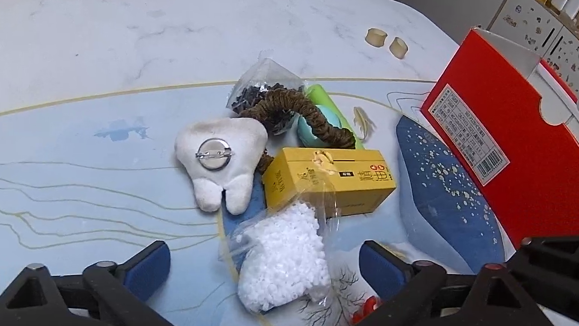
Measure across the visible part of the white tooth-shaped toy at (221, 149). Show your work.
Actual span ≈ 4.7 cm
Edge pixels: (221, 118), (221, 201)
Span in the image = 201 - 118 = 83 px
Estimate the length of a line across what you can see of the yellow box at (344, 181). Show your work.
Actual span ≈ 8.2 cm
Edge pixels: (262, 179), (394, 183)
Span in the image = sqrt((394 - 262)^2 + (183 - 179)^2) = 132 px
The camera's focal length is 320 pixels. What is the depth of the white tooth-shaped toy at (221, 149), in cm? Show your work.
Distance = focal length * actual span / span in the image = 320 * 4.7 / 83 = 18.1 cm
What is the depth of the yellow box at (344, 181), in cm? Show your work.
Distance = focal length * actual span / span in the image = 320 * 8.2 / 132 = 19.9 cm
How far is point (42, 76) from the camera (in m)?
0.213
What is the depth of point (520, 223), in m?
0.218
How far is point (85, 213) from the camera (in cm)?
15.9
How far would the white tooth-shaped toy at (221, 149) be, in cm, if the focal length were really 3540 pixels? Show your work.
Distance = focal length * actual span / span in the image = 3540 * 4.7 / 83 = 200.5 cm
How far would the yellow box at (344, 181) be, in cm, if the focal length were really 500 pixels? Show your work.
Distance = focal length * actual span / span in the image = 500 * 8.2 / 132 = 31.1 cm
